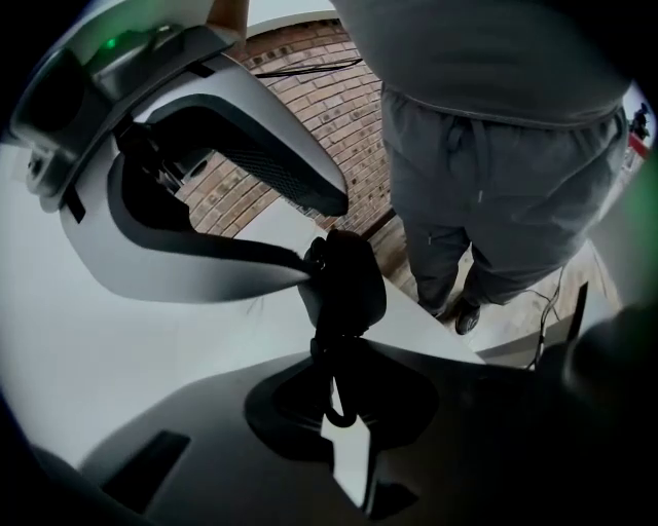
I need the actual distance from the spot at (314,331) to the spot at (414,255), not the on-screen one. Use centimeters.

Approximately 36.8 cm.

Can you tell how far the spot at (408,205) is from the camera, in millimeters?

Approximately 307 mm.

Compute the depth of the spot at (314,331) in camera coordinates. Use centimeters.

Approximately 20.9 cm.

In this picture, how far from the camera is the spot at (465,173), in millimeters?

Approximately 145 mm.

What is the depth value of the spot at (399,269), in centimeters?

Approximately 94.0 cm.

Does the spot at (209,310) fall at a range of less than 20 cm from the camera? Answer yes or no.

No.

